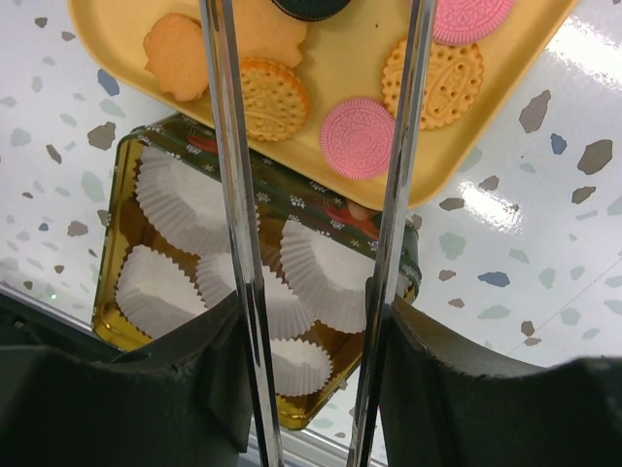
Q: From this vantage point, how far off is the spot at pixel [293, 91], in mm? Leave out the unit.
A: 185
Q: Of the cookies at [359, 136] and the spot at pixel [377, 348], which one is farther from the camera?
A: cookies at [359, 136]
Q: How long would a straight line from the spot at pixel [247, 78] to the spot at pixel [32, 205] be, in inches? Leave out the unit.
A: 8.8
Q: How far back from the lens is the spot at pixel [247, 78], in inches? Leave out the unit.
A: 7.2
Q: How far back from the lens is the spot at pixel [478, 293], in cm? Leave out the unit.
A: 25.2
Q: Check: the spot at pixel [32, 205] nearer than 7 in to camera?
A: No
